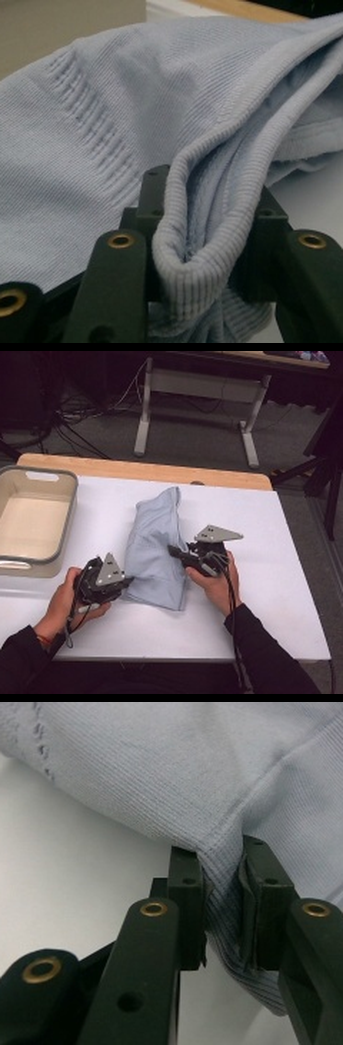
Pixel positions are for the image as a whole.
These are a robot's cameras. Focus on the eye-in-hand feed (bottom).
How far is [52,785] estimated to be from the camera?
0.673 ft

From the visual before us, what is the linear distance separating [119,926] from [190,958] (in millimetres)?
64

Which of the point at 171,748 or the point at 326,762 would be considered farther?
the point at 326,762

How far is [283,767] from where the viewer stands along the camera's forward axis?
124 millimetres

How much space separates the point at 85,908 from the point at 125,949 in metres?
0.095

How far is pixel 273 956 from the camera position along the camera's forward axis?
8.2 cm

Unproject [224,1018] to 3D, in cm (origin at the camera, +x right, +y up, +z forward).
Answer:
(2.0, -5.4, 11.3)

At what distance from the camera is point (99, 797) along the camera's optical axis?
0.117 metres

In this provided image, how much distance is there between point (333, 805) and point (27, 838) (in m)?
0.163

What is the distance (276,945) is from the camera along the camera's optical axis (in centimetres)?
8.1

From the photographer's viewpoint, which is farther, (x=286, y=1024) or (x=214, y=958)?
(x=214, y=958)

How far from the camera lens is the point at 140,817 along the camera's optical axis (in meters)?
0.107

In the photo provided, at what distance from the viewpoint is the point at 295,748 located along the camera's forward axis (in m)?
0.132

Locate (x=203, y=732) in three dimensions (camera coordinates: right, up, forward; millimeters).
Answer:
(12, 53, 115)

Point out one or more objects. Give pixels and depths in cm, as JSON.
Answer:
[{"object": "fabric", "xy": [224, 895], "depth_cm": 9.8}]

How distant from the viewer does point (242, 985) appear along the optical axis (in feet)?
0.331

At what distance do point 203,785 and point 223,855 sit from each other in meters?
0.026

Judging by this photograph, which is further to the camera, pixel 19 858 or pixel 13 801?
pixel 13 801
